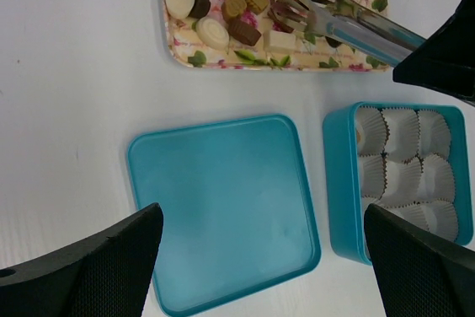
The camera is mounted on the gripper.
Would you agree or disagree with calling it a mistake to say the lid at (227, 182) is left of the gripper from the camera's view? Disagree.
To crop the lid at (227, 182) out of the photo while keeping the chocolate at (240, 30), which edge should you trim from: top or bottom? Bottom.
